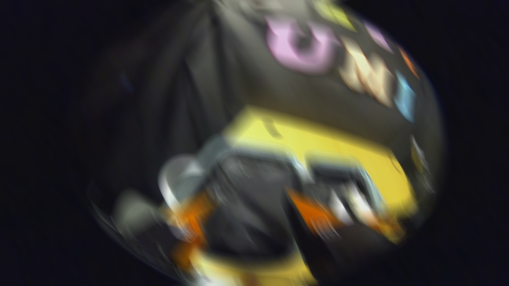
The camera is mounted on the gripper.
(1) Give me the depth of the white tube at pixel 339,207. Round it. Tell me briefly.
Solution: Depth: 22 cm.
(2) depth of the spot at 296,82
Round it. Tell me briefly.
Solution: Roughly 49 cm.
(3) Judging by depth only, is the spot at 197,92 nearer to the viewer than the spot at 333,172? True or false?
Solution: false
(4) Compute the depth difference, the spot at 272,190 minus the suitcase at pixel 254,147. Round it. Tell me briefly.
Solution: Looks like -7 cm.
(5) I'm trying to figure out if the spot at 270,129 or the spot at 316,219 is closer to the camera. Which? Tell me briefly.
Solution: That's the spot at 316,219.
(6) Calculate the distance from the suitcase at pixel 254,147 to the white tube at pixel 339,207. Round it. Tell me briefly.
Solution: Around 28 cm.
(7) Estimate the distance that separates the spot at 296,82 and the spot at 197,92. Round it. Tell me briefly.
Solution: 53 cm
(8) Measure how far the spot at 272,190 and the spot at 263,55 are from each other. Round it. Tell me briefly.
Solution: That's roughly 59 cm.
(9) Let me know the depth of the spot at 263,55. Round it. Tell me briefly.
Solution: Estimated at 43 cm.
